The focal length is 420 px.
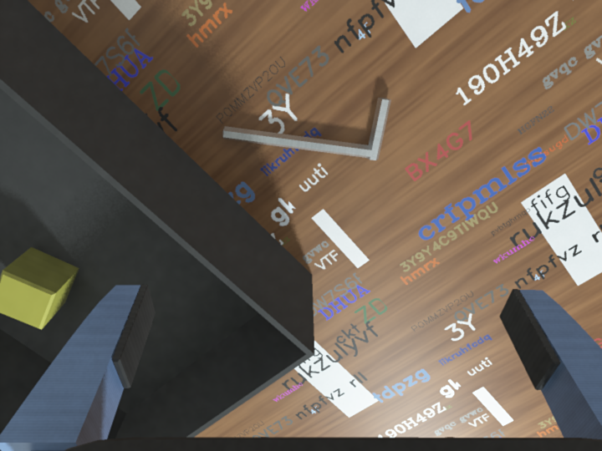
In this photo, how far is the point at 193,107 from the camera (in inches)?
8.04

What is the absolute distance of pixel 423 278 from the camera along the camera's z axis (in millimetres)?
245

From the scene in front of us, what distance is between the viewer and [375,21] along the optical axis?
188 mm

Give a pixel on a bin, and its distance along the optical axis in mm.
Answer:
(122, 245), 233 mm

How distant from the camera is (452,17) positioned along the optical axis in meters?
0.19

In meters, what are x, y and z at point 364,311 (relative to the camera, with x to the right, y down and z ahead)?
(0.039, 0.052, 0.255)

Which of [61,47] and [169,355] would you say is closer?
[61,47]

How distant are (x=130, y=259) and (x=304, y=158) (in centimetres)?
11.3

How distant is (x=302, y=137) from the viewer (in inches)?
8.13

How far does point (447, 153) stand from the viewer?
0.21m

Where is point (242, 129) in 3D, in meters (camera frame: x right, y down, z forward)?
(-0.028, -0.047, 0.205)

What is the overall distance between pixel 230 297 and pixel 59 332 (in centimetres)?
11.0

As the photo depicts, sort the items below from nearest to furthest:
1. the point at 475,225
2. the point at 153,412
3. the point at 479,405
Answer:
the point at 475,225 < the point at 153,412 < the point at 479,405

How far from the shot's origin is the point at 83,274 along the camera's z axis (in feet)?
0.79

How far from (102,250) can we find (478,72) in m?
0.21

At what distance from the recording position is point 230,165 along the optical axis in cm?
21.6

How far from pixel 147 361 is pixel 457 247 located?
202mm

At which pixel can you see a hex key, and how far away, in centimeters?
(319, 143), 20.6 centimeters

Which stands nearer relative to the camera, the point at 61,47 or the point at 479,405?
the point at 61,47

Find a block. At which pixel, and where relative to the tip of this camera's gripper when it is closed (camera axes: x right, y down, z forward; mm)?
[35,287], offset (-143, 8, 84)
